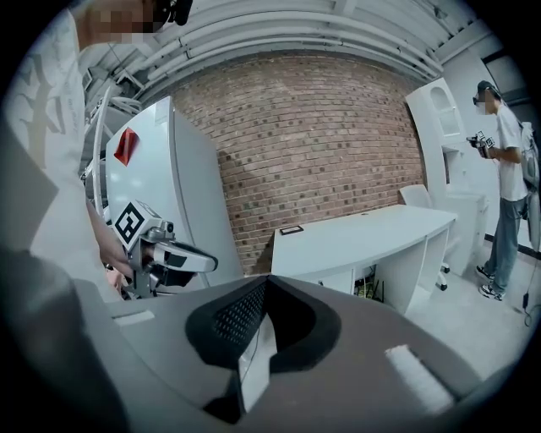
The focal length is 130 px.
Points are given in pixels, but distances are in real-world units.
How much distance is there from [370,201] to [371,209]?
7.0 centimetres

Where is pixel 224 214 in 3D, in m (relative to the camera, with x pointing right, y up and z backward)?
(-0.319, 0.002, -0.887)

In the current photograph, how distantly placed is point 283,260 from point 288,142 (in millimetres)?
865

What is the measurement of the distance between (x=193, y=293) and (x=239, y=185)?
0.98m

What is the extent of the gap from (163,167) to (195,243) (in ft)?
1.07

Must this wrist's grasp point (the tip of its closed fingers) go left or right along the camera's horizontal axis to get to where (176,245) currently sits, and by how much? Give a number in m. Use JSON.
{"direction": "left", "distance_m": 0.167}

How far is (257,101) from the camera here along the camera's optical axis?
87.4cm

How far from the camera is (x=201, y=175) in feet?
2.09

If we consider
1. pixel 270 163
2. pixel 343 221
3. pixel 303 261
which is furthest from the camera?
pixel 270 163

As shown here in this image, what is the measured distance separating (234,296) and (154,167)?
0.57 meters

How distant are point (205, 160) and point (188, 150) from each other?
0.604 ft

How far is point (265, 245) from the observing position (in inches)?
41.85

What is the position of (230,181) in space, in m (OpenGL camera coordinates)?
(-0.312, 0.268, -0.989)

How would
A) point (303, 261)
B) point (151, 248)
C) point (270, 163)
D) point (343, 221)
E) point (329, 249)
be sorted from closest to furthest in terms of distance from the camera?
1. point (151, 248)
2. point (303, 261)
3. point (329, 249)
4. point (343, 221)
5. point (270, 163)

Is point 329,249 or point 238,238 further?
point 238,238

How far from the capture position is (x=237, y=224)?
104.3cm

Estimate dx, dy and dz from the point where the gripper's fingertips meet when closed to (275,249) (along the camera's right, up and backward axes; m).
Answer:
(0.043, -0.130, -0.543)

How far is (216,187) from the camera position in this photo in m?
0.82

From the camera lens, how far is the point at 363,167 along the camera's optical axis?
91.6 centimetres

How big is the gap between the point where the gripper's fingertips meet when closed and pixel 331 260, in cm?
44.5

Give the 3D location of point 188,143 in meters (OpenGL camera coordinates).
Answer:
(-0.397, 0.354, -0.526)

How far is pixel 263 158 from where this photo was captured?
0.95 meters

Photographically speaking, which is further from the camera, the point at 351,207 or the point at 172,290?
the point at 351,207

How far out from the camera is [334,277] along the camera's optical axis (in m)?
0.48

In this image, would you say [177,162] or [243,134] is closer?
[177,162]

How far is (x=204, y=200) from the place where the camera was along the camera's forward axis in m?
0.63

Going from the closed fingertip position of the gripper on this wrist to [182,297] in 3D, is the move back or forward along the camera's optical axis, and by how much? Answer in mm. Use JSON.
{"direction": "back", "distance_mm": 46}
